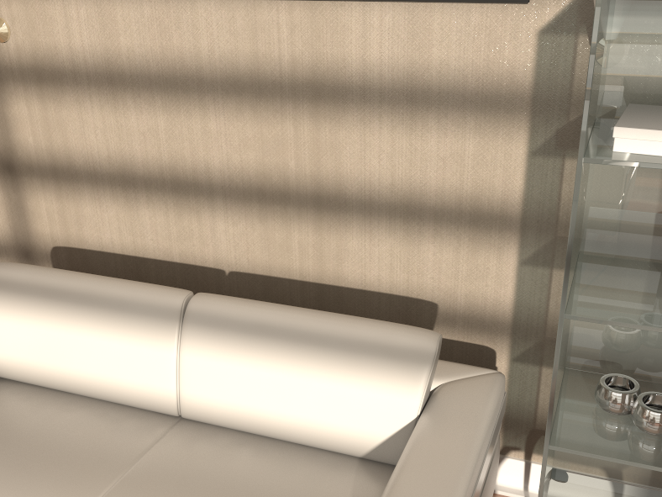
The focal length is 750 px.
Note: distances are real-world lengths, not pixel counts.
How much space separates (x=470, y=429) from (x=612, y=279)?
1.60 feet

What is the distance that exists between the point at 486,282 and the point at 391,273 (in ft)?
0.98

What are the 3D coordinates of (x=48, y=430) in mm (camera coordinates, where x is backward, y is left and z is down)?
(-2110, 799, 513)

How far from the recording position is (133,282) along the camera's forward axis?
7.27 ft

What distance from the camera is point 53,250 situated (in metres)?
2.80

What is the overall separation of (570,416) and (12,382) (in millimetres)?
1703

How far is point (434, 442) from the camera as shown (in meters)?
1.72

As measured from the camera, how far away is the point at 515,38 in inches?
75.8

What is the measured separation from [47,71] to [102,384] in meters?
1.06

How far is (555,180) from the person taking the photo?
6.61 feet

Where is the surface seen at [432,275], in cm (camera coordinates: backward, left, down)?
(-225, -31, 8)

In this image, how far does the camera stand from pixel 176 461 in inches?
77.4

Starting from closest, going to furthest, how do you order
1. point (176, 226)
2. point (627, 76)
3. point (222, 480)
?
1. point (627, 76)
2. point (222, 480)
3. point (176, 226)

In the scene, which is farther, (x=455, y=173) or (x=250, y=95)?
(x=250, y=95)

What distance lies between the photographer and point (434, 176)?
2139mm

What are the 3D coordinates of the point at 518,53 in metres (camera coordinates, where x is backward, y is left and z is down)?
(-1.94, -0.49, -0.50)

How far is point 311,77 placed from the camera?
217cm

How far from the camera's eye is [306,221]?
2.35 meters

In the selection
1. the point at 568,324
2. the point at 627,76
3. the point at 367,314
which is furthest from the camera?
the point at 367,314

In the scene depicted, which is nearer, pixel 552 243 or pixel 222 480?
pixel 222 480

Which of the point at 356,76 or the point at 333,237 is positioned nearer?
the point at 356,76

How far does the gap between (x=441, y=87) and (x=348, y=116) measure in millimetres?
290

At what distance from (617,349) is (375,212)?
31.6 inches
